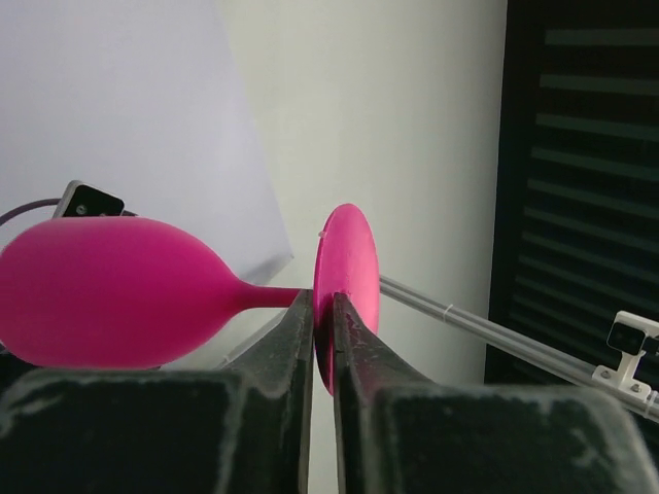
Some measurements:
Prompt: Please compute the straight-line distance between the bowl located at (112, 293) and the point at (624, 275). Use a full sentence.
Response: Going straight from the bowl located at (112, 293) to the point at (624, 275) covers 202cm.

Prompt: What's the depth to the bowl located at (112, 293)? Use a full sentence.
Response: The bowl located at (112, 293) sits 14cm from the camera.

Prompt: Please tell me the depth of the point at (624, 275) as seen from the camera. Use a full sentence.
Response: In this image, the depth of the point at (624, 275) is roughly 167cm.

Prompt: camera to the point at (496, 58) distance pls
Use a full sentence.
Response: From the viewpoint of this photo, the point at (496, 58) is 147cm away.

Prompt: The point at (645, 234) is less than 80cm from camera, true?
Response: Nope

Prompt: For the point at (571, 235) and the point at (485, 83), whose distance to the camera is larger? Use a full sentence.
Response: When the point at (571, 235) and the point at (485, 83) are compared by camera distance, the farther is the point at (571, 235).

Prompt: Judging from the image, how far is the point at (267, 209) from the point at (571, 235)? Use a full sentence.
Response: In the real scene, the point at (267, 209) and the point at (571, 235) are separated by 143cm, point to point.

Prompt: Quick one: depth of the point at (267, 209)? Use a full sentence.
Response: The point at (267, 209) has a depth from the camera of 96cm.

